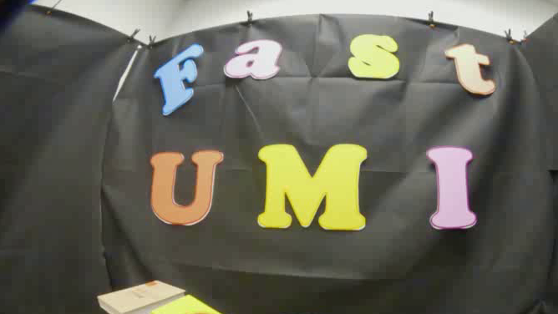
Prompt: Can you measure the point at (299, 238) to the point at (175, 221) in mm?
Response: The distance of the point at (299, 238) from the point at (175, 221) is about 486 millimeters.

Prompt: Can you measure the point at (441, 283) to the point at (146, 134) in mm?
Response: The distance of the point at (441, 283) from the point at (146, 134) is about 1328 millimeters.

Prompt: Can you measure the point at (235, 231) to the point at (322, 67) in mm?
Response: The distance of the point at (235, 231) from the point at (322, 67) is about 739 millimeters.

